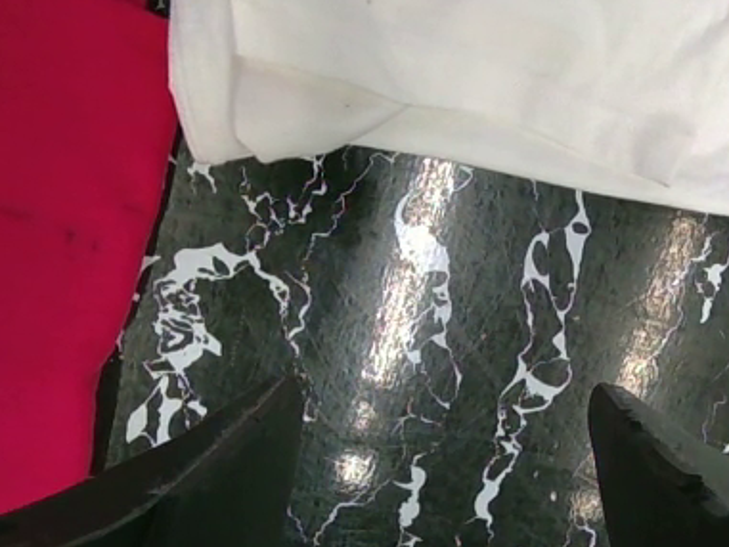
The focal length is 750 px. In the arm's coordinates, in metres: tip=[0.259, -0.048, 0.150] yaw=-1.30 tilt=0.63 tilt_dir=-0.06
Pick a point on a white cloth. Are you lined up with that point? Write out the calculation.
White cloth: at (500, 2)
Spot straight below the gripper: (362, 251)
Error right in the picture ≈ 0.051 m
Error up in the picture ≈ 0.090 m
Picture right, in the arm's axes = (cos(yaw), sin(yaw)) = (cos(-1.30), sin(-1.30)) = (0.267, -0.964)
Picture up, in the arm's axes = (-sin(yaw), cos(yaw)) = (0.964, 0.267)
Move = error right × picture right + error up × picture up = 0.051 × (0.267, -0.964) + 0.090 × (0.964, 0.267) = (0.100, -0.025) m
Target = tip + move = (0.259, -0.048) + (0.100, -0.025) = (0.359, -0.073) m
Length of the move = √(0.100² + (-0.025)²) = 0.103 m
Lined up (within 0.02 m)? 0.103 ≥ 0.02, so no
